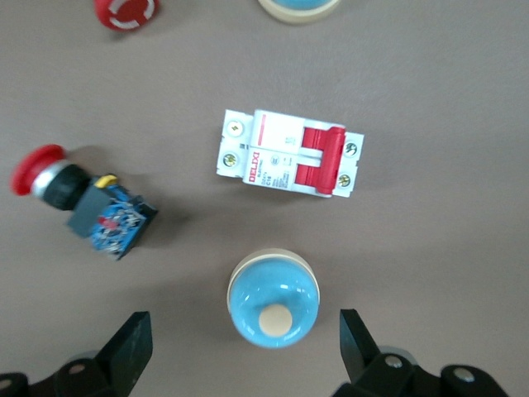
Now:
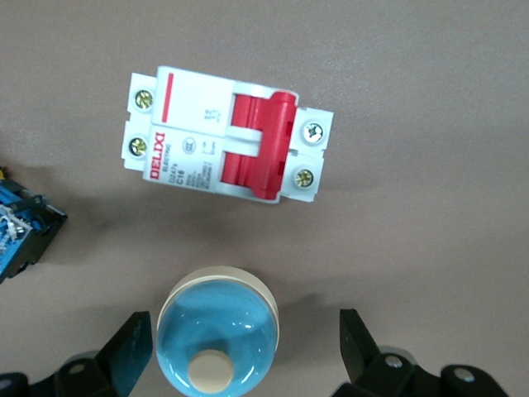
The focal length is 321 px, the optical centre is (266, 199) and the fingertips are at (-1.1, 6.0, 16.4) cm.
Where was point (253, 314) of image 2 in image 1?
[303, 281]
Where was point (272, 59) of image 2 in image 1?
[313, 93]
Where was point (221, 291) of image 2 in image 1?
[279, 265]
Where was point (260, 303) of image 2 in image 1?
[306, 274]
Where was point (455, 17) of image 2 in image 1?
[449, 60]
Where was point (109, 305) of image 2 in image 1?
[187, 278]
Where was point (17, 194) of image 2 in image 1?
[126, 195]
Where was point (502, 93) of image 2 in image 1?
[486, 115]
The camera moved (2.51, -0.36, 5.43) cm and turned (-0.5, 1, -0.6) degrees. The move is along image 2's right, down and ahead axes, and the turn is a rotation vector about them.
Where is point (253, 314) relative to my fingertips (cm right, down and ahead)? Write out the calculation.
In image 1: (303, 281)
Lens distortion: small
Without the rotation = (303, 281) rotated by (0.5, -1, 0.6) degrees = (296, 278)
Shift in x = 296 - 253 = 43 px
Pixels from centre = 296 - 266 = 30 px
Depth = (focal length * move right - pixels from centre * move ahead) / shift = (321 * 2.51 - 30 * 5.43) / 43 = (805.71 - 162.9) / 43 = 642.81 / 43 = 14.9 cm
Right of the camera = (x - centre x) * depth / focal length = (253 - 266) * 14.9 / 321 = -0.6 cm
Down from the camera = (y - centre y) * depth / focal length = (314 - 199) * 14.9 / 321 = 5.3 cm
From the fingertips = (right, down, depth) - fingertips = (-0.6, 5.3, 14.9) - (-1.1, 6.0, 16.4) = (0.5, -0.7, -1.5) cm
Would closing now pinch that exact spot? yes
